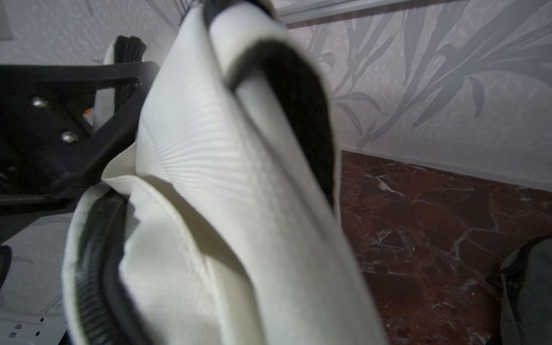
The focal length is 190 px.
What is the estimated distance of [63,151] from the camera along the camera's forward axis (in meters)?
0.099

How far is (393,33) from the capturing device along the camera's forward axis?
0.425 metres

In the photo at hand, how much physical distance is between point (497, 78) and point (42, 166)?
654mm

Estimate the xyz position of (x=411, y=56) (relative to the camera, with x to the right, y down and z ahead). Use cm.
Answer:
(31.9, -24.4, 43.4)

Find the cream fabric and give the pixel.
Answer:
(209, 179)

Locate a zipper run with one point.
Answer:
(89,284)

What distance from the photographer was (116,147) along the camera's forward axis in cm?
11.1

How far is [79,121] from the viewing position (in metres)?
0.120

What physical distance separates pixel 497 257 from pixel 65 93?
0.645m

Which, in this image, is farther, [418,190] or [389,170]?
[389,170]

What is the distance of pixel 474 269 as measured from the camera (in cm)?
37.0

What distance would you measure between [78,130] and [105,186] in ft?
0.109

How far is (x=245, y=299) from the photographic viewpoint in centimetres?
6.0

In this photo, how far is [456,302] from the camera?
1.142 feet

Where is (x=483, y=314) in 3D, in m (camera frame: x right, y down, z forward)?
(0.366, 0.224, 0.330)

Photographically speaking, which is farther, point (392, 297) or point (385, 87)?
point (385, 87)

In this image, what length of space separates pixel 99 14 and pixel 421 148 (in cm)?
97.1

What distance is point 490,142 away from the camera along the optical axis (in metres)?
0.453

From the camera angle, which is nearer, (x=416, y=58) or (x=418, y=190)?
(x=416, y=58)
